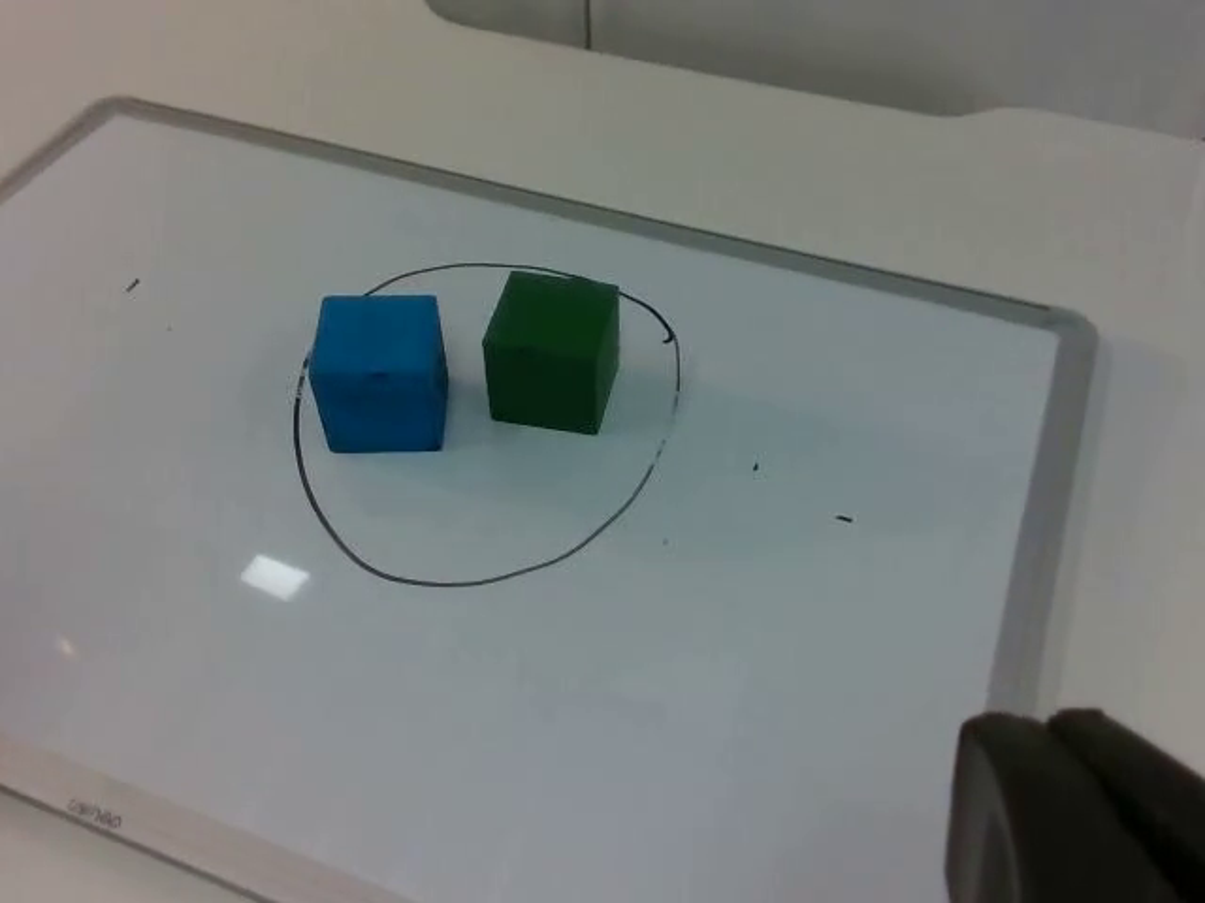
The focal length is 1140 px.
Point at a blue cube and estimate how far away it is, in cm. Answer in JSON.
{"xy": [379, 362], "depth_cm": 46.8}
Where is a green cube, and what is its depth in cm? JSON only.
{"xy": [550, 343], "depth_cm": 47.5}
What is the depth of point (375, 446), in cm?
49.6
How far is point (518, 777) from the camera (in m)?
0.40
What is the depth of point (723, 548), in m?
0.47
